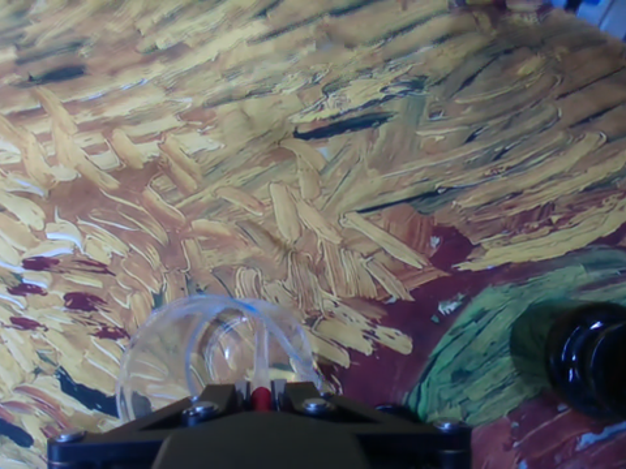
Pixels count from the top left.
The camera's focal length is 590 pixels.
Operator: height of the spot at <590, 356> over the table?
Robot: 0.098 metres
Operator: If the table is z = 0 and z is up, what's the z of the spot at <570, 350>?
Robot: 0.082 metres
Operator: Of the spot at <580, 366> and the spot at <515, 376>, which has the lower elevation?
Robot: the spot at <515, 376>
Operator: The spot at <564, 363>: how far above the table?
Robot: 0.079 metres
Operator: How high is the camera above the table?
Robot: 0.370 metres
